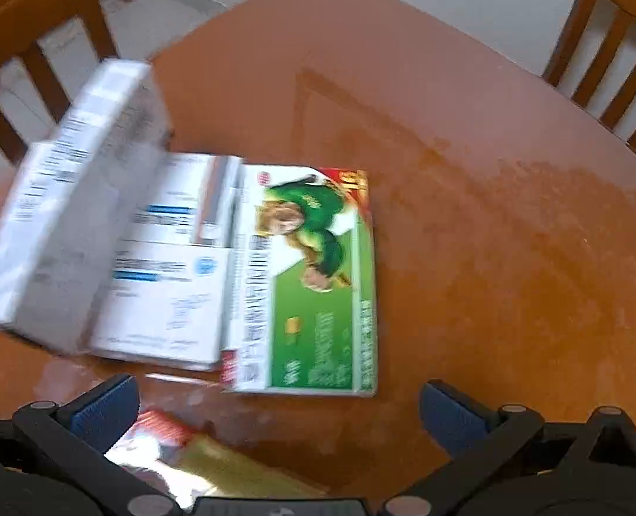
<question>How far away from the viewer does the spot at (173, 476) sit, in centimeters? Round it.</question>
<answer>17 cm.</answer>
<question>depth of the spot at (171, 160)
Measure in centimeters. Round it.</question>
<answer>25 cm.</answer>
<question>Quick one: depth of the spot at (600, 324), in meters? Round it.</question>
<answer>0.27 m.</answer>
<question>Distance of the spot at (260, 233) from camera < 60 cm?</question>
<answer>Yes.</answer>
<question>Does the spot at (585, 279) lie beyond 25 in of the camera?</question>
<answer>No.</answer>
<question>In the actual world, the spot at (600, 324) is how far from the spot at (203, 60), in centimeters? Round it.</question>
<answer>38 cm.</answer>
